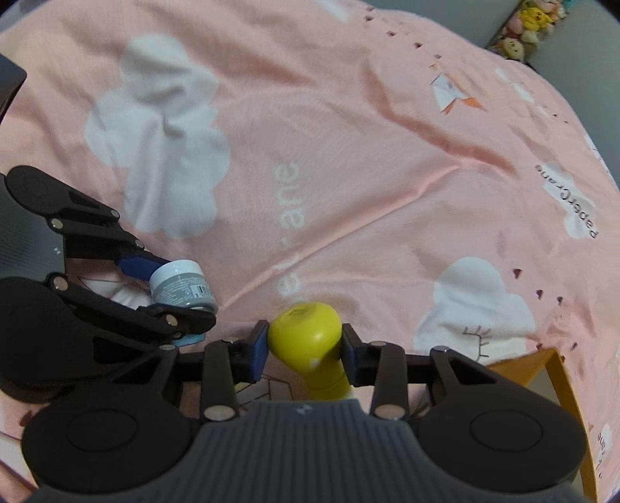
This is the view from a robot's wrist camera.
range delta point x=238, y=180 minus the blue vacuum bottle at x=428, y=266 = not visible
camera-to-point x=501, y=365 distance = 18.6 cm
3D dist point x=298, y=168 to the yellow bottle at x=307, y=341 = 13.6 cm
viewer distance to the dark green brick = not in this picture
